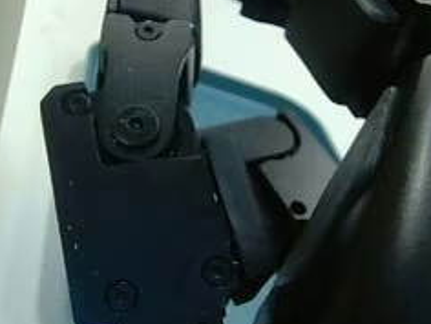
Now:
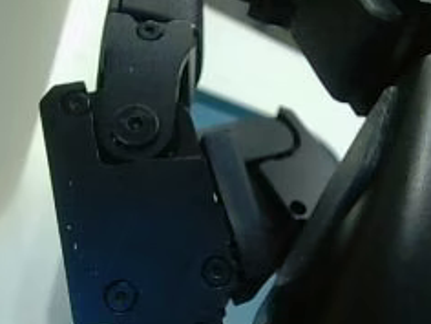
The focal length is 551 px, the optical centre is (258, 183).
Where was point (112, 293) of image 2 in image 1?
on the gripper
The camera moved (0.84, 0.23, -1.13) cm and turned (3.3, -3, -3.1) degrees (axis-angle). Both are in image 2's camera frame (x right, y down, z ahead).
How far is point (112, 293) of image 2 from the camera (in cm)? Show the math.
Same point in image 1: it moves with the camera, so can't triangulate
Depth by eye ≈ 7.5 cm
